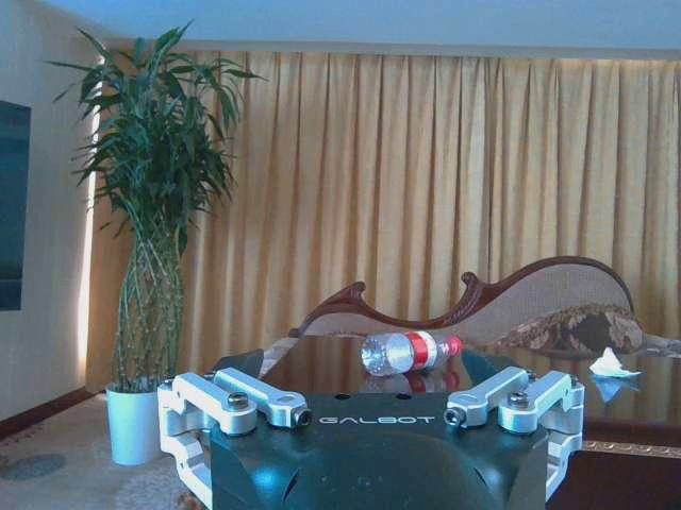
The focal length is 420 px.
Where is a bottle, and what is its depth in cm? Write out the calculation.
Location: (411, 351)
Edge pixels: (409, 332), (414, 371)
Size in pixels = √((414 − 409)² + (371 − 332)²) = 39 px
Physical size ≈ 6.2 cm
Distance from the camera = focal length × physical size / size in pixels = 420 × 6.2 / 39 = 66.8 cm
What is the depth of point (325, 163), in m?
2.656
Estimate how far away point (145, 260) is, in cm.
200.6
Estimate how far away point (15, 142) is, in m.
1.866
